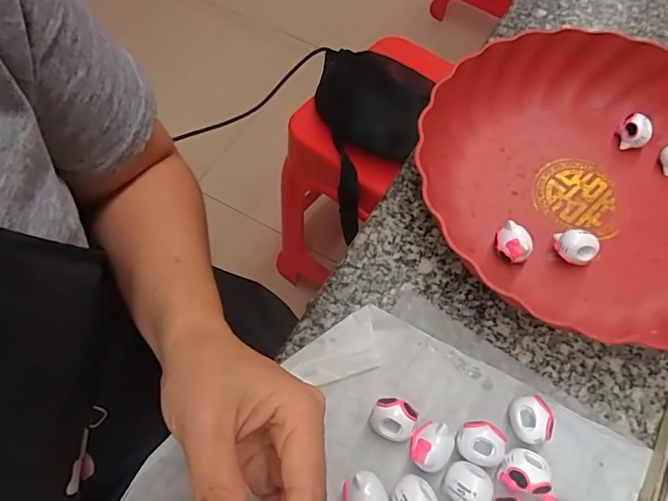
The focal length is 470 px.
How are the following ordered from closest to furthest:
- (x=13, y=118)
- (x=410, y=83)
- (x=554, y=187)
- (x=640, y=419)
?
(x=13, y=118)
(x=640, y=419)
(x=554, y=187)
(x=410, y=83)

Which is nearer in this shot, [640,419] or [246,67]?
[640,419]

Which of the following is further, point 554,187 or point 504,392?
point 554,187

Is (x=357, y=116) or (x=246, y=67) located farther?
(x=246, y=67)

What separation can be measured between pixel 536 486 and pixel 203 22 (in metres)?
1.867

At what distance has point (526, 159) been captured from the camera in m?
0.355

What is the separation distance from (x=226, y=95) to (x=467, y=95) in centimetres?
150.1

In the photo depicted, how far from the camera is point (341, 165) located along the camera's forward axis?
698 millimetres

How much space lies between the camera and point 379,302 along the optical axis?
31.0 centimetres

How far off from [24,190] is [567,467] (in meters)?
0.305

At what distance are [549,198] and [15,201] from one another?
1.052ft

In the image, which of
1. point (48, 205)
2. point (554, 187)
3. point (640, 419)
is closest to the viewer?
point (48, 205)

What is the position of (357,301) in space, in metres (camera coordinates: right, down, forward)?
(0.016, 0.033, 0.310)

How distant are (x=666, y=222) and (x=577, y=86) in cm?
13.0

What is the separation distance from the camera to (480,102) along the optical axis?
36.0 cm

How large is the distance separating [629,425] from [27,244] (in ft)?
1.077

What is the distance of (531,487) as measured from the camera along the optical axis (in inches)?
9.31

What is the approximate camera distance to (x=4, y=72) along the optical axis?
0.646ft

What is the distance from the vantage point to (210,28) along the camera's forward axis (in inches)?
68.38

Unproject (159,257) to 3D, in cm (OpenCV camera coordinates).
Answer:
(-9.7, 0.4, 27.1)

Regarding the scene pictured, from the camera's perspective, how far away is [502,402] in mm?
275

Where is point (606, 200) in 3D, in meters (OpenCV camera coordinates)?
(0.199, -0.036, 0.335)

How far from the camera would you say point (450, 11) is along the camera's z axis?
160.5 centimetres
